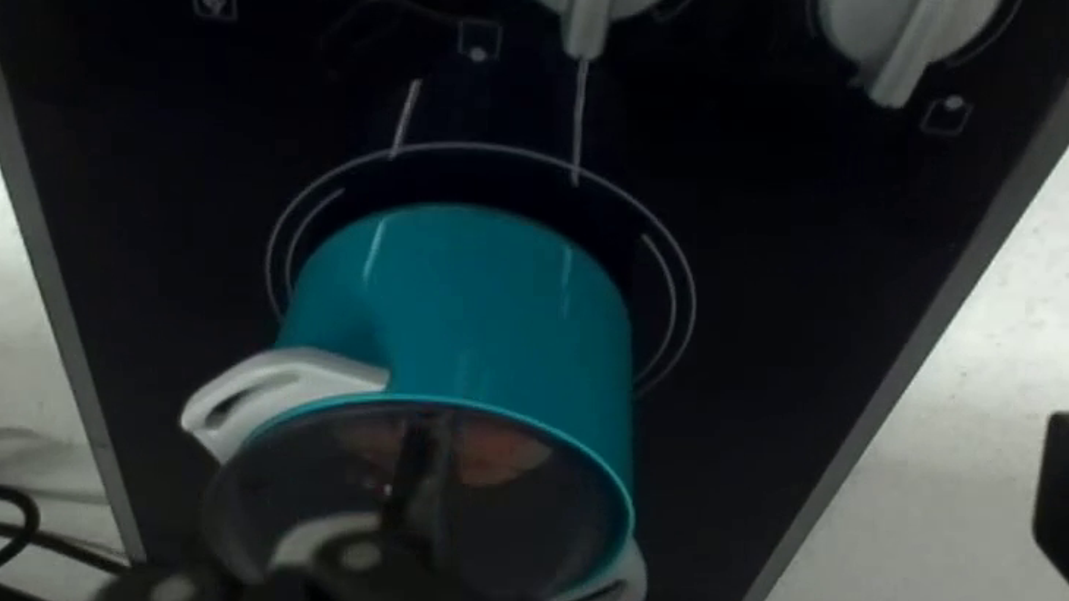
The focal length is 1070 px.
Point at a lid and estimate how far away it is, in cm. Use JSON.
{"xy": [510, 493], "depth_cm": 29.8}
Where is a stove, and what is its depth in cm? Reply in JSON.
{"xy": [718, 19], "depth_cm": 27.0}
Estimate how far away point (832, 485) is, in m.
0.428
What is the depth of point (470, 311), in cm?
28.4
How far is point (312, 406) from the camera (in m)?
0.266
